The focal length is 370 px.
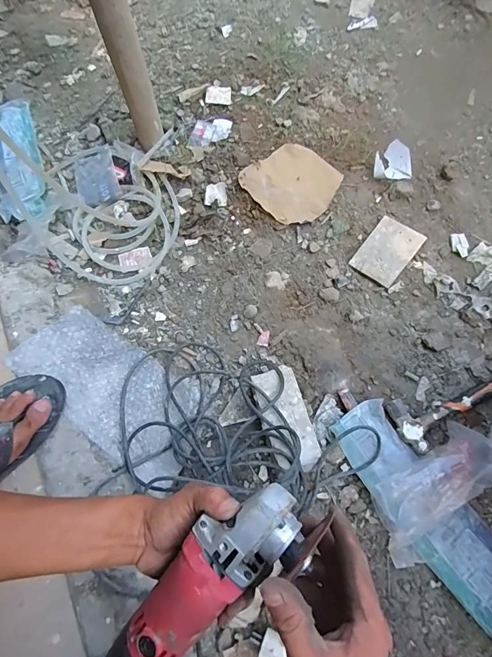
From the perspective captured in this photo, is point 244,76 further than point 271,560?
Yes

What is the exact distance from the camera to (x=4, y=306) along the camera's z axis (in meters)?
0.638

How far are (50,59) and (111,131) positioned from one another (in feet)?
1.410

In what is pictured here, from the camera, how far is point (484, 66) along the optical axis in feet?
3.180

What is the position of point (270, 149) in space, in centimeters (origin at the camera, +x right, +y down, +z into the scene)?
(5.7, -42.5, 86.9)

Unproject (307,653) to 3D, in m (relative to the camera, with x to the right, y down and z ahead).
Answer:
(0.039, 0.208, 0.249)

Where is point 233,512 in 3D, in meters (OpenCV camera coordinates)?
(-0.011, 0.152, 0.316)

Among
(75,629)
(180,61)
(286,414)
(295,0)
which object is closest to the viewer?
(75,629)

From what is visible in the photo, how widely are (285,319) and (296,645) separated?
54.9cm

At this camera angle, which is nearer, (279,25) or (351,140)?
(351,140)

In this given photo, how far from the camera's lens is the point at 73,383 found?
60.8 cm

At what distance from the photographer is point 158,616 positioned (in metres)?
0.335

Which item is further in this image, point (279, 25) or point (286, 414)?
point (279, 25)

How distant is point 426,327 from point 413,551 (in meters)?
0.391

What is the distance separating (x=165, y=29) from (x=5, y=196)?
2.255 ft

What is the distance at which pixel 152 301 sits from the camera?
731 mm

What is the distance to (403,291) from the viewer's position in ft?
2.531

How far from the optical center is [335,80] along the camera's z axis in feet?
3.125

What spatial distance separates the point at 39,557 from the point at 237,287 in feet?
1.796

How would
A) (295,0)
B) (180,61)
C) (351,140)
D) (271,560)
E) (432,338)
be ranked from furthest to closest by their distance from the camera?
(295,0), (180,61), (351,140), (432,338), (271,560)

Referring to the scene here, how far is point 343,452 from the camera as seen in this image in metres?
0.631

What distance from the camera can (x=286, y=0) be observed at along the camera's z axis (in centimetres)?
110.2

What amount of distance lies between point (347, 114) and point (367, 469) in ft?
2.679
